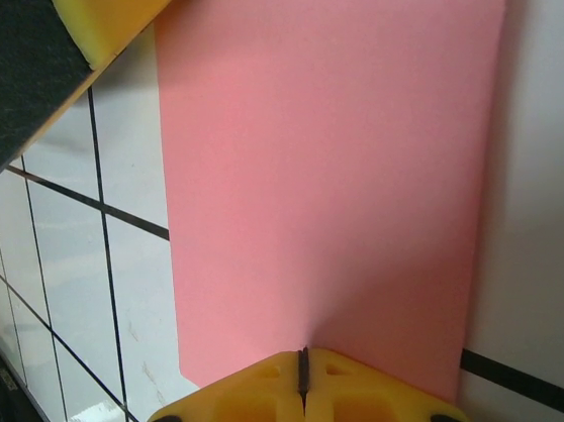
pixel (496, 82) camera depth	6 cm
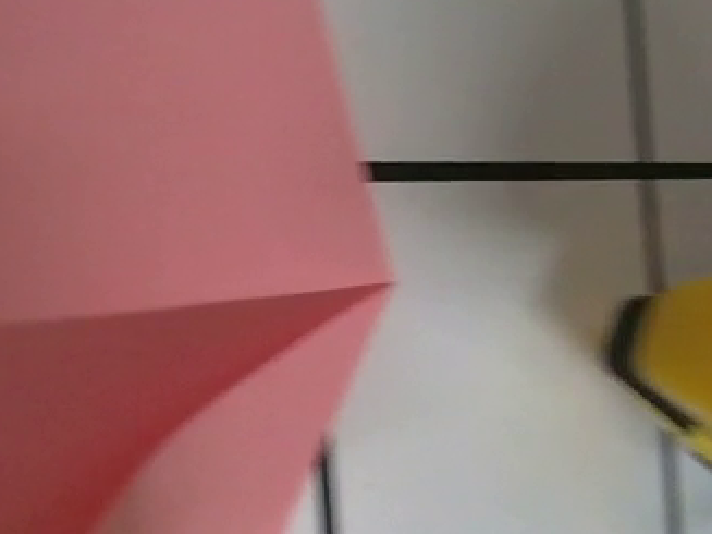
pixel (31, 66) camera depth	13 cm
